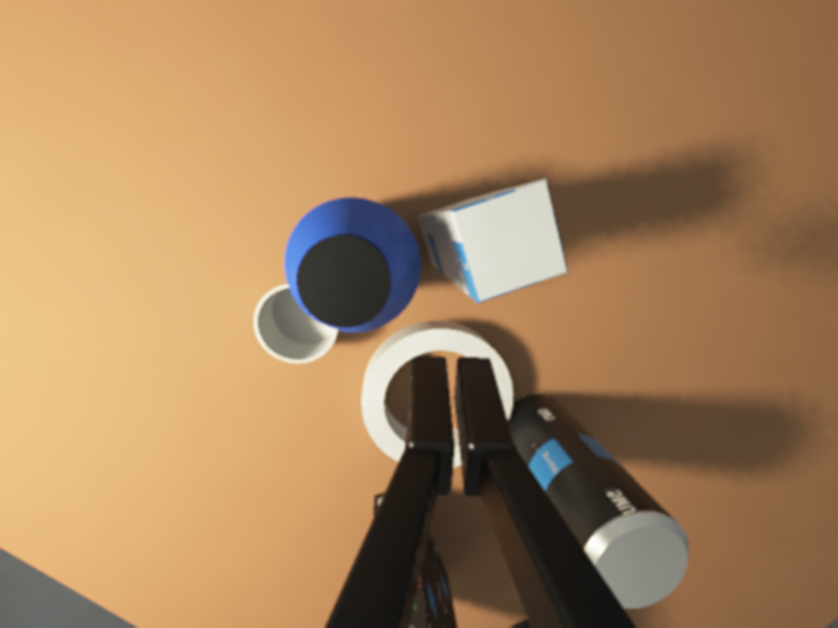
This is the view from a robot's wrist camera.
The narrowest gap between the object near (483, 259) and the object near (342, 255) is 1.2 cm.
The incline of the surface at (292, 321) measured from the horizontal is 0 degrees.
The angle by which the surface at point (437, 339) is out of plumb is 89 degrees.
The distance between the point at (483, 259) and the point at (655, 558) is 16.0 cm.
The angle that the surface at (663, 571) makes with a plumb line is 90 degrees.
